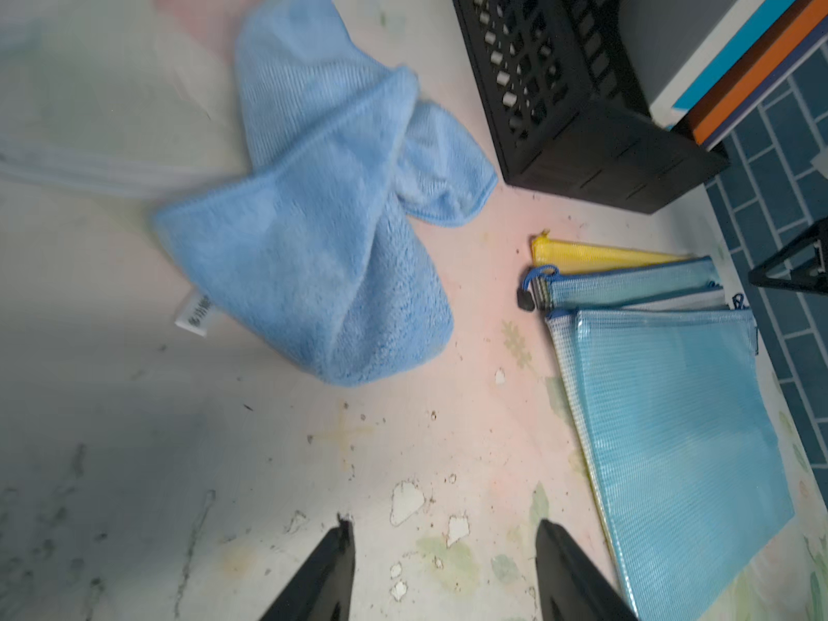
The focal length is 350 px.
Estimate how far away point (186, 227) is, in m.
0.147
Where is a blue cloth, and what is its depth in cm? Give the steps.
Pixel: (298, 244)
Endpoints: (242, 322), (418, 85)
Size in the image = √((418 − 242)² + (322 − 85)²) = 295 px
Real size ≈ 15.0 cm
Distance = focal length × real size / size in the image = 350 × 15.0 / 295 = 17.8 cm
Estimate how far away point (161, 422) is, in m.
0.140
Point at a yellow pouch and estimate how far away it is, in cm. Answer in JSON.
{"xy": [577, 257], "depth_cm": 31.5}
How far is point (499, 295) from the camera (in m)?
0.259
